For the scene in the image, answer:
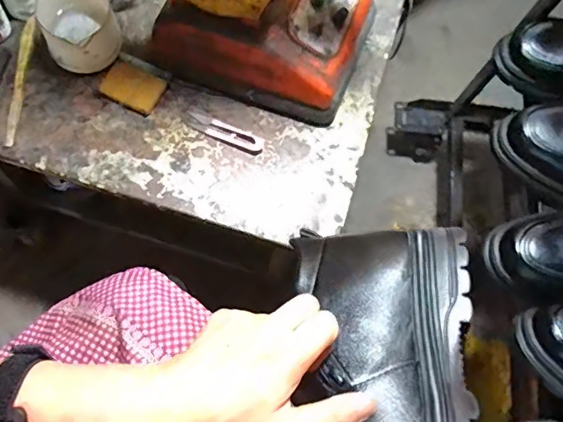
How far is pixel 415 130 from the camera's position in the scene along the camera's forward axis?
3.086 feet

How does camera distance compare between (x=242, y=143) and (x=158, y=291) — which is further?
(x=242, y=143)

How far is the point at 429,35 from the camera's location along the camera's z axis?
1.176 metres

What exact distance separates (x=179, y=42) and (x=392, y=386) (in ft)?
1.430

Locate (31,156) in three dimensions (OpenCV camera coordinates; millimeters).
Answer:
(-293, -63, 512)

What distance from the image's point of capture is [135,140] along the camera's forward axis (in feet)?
1.782

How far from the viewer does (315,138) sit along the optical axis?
0.568 m

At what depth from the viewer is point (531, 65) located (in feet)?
2.088

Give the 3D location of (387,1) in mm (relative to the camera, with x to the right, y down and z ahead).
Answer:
(135, -276, 652)

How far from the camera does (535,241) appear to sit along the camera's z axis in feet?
1.718

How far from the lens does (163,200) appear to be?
1.694 ft

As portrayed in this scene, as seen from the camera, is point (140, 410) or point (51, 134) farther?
point (51, 134)

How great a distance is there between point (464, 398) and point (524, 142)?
407 mm

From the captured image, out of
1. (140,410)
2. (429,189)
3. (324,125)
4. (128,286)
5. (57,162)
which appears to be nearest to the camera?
(140,410)

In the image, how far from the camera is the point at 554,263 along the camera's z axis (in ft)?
1.680

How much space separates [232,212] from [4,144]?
279 millimetres

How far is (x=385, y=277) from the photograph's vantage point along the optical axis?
13.74 inches

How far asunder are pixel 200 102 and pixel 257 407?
0.407 m

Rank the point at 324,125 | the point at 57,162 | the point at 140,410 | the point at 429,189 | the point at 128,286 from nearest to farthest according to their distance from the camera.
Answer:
the point at 140,410, the point at 128,286, the point at 57,162, the point at 324,125, the point at 429,189

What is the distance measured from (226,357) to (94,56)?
1.390 ft

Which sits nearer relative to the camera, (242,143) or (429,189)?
(242,143)

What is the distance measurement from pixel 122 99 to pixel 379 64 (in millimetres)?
326

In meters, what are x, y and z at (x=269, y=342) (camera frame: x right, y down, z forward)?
(-0.008, 0.078, 0.273)
